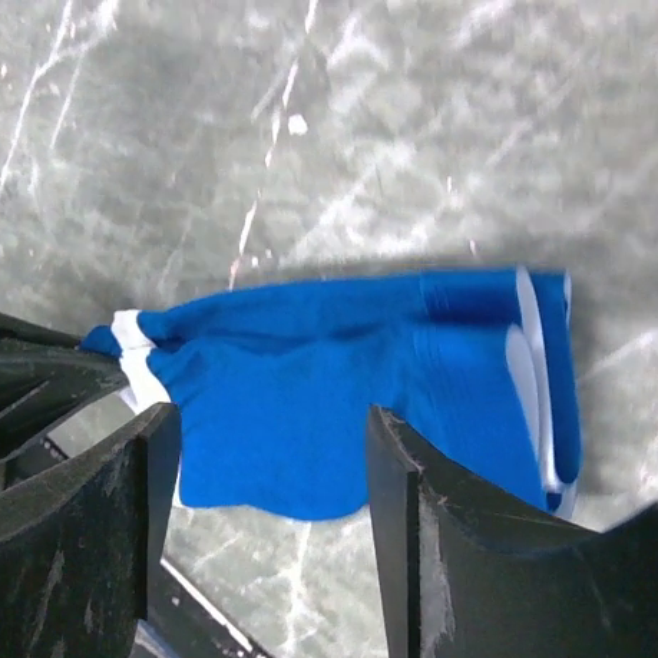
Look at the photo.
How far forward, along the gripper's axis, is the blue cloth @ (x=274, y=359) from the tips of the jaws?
0.079 m
